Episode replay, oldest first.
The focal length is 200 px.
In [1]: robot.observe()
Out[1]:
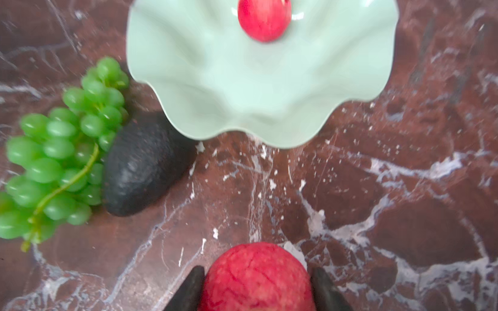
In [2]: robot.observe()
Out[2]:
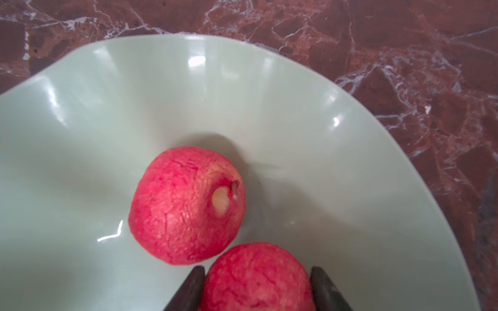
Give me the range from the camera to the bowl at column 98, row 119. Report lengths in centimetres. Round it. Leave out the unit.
11

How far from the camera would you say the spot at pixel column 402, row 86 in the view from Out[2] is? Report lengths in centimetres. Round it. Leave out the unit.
15

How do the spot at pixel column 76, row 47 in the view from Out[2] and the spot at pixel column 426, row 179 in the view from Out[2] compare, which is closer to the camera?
spot at pixel column 426, row 179 in the view from Out[2]

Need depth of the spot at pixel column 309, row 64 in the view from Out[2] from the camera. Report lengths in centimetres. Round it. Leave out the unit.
16

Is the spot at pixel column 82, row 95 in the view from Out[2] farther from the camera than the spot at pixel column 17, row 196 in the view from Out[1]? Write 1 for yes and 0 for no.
0

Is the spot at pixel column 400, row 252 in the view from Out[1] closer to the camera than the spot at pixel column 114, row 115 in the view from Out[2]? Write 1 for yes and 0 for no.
0

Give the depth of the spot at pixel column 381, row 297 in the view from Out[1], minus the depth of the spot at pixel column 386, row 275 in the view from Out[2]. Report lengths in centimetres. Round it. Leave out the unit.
8

